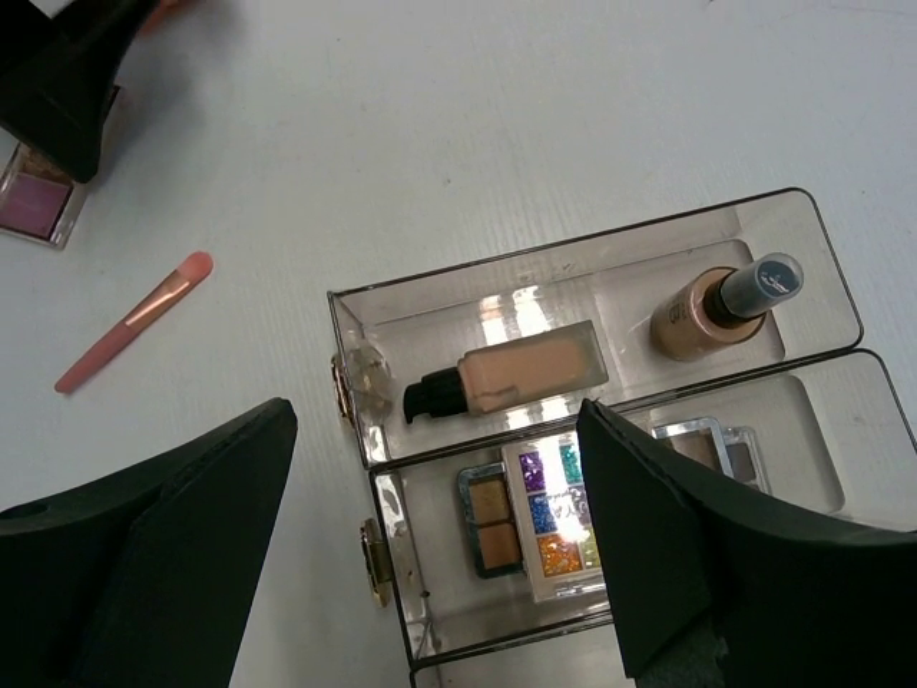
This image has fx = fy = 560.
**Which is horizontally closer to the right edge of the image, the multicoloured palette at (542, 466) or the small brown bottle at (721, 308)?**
The small brown bottle

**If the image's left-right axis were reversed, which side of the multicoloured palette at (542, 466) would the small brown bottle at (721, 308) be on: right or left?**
Left

